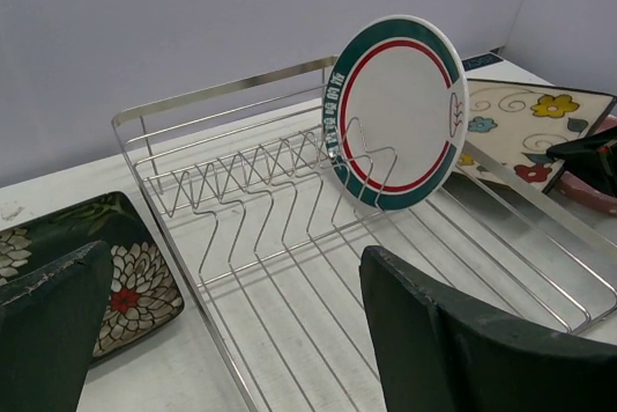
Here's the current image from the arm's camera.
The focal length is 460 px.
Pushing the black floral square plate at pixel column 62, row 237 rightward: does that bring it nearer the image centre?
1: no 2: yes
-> 2
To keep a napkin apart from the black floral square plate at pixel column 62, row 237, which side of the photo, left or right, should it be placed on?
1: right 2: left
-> 1
